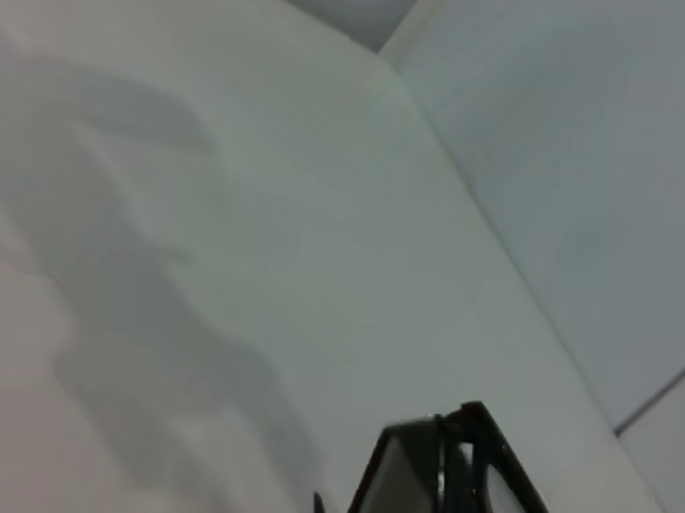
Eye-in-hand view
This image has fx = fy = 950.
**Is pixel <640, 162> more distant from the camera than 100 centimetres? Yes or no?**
No.

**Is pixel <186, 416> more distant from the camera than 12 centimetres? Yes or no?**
Yes.

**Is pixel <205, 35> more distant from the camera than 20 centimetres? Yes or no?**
Yes.

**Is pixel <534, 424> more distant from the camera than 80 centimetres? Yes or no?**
No.

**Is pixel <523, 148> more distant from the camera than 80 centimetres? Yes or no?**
No.

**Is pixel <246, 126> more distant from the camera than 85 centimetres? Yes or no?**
No.

